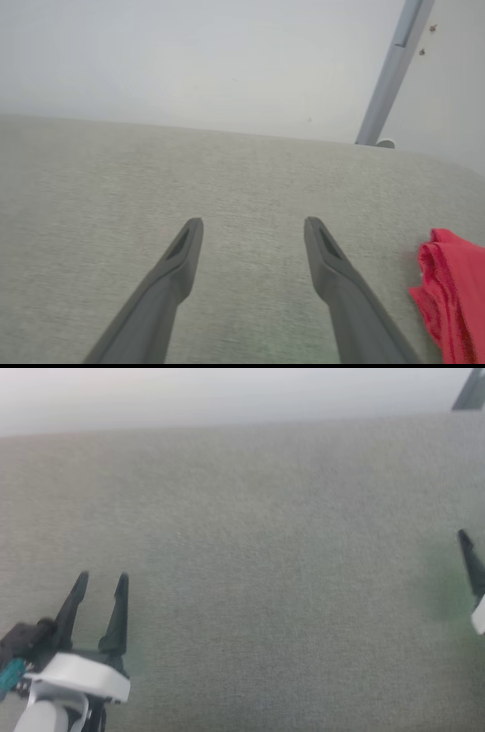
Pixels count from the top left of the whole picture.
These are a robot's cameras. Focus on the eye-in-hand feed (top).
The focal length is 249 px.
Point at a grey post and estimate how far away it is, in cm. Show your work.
Position in the image: (392, 71)
Edges: (382, 67), (405, 76)
Apparent size = sqrt((405 - 382)^2 + (76 - 67)^2) = 25 px
Physical size ≈ 4.6 cm
Depth = focal length * physical size / apparent size = 249 * 4.6 / 25 = 45.8 cm
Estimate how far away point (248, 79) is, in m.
0.467
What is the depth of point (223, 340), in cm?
14.8
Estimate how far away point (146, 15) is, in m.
0.409
